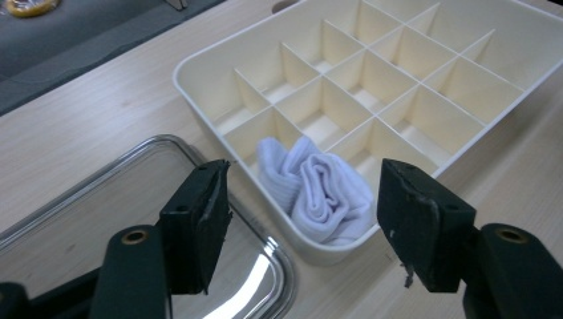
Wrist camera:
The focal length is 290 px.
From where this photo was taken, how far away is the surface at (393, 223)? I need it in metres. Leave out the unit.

0.090

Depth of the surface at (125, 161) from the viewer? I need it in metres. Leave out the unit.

0.280

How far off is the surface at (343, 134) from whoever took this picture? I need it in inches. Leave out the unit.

10.9

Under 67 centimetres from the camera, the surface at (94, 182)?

yes

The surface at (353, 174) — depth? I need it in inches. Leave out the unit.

7.6

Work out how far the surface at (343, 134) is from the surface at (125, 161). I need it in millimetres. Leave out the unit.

214

